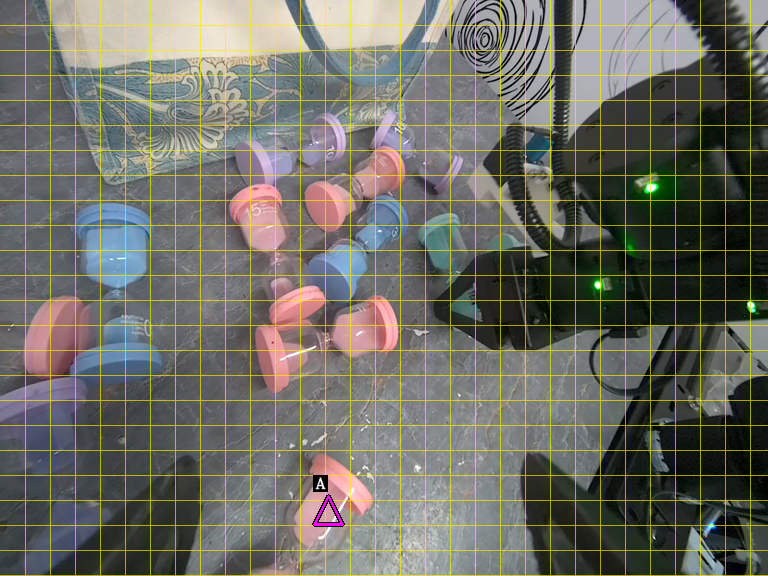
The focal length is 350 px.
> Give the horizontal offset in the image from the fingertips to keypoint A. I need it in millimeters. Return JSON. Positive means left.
{"left_mm": 18}
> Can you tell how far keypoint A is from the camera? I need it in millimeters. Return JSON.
{"result_mm": 201}
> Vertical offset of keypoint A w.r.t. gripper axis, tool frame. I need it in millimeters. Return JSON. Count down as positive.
{"down_mm": 119}
